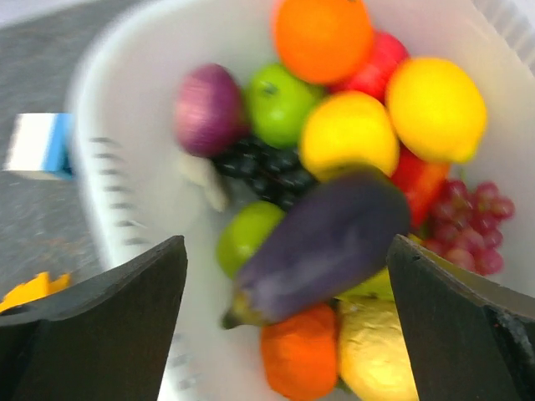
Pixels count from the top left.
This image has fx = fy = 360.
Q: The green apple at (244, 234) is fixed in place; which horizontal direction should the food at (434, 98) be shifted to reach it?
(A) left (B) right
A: (A) left
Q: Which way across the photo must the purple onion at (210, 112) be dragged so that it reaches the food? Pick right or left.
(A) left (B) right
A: (B) right
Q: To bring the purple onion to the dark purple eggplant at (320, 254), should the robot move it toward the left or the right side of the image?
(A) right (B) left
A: (A) right
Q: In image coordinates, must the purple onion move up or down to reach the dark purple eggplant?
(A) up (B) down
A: (B) down
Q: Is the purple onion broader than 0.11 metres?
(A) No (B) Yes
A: (A) No
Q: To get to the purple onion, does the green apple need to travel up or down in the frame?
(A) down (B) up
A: (B) up
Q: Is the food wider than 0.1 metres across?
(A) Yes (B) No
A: (B) No
